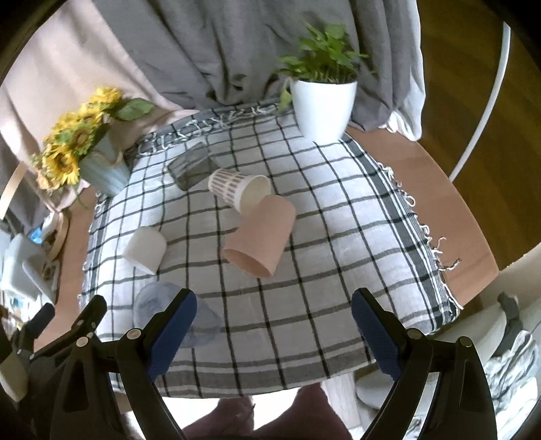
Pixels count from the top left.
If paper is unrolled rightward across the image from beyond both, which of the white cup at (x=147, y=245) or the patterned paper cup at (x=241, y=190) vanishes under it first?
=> the white cup
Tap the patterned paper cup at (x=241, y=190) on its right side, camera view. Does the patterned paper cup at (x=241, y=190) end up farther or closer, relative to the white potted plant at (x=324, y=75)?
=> farther
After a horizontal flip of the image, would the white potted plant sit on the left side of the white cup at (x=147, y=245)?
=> yes
